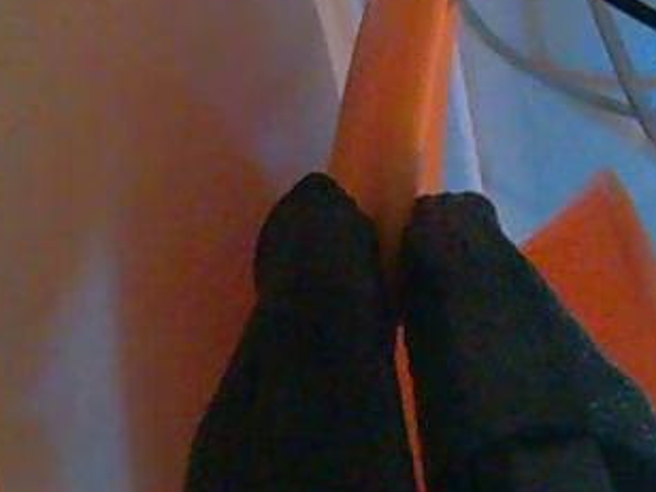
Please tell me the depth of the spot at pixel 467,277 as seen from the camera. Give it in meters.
Close to 0.077 meters.
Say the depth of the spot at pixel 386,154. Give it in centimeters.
The spot at pixel 386,154 sits about 9.7 centimeters away.
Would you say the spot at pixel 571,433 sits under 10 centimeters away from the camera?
Yes
